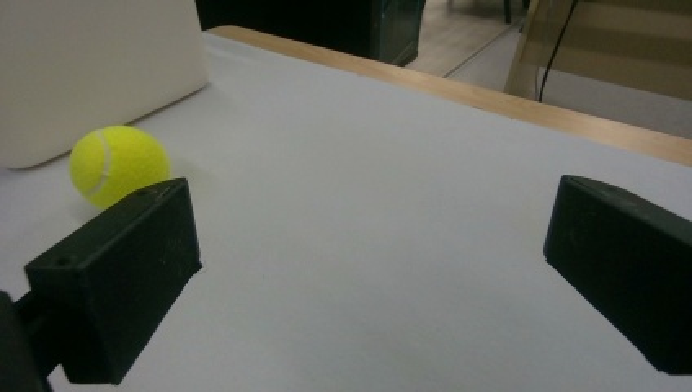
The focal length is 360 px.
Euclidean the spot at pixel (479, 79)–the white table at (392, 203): 209.3 centimetres
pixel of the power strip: Power strip not visible
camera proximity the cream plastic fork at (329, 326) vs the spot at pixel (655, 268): No cream plastic fork in view
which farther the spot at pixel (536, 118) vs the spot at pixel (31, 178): The spot at pixel (536, 118)
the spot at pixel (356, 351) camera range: 19.8 centimetres
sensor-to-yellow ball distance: 24.6 centimetres
